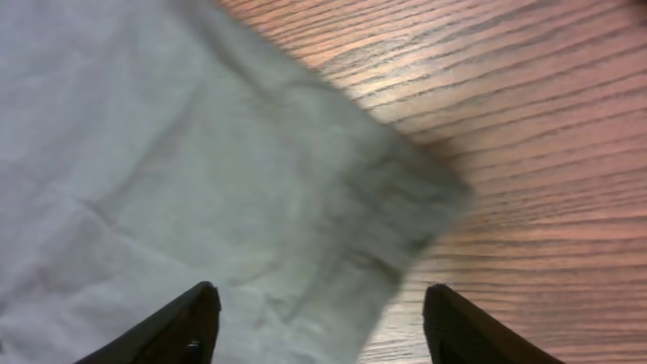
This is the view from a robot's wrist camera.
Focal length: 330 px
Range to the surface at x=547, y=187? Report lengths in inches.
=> Roughly 7.2 inches from the viewpoint.
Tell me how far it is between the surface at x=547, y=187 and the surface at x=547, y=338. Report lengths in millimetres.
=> 94 millimetres or so.
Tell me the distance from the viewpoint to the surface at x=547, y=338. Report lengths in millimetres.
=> Around 197 millimetres.
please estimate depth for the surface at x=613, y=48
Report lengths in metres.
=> Maybe 0.163 metres.
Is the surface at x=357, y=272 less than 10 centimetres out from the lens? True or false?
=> False.
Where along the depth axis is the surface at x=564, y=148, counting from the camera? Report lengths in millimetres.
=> The depth is 176 millimetres.
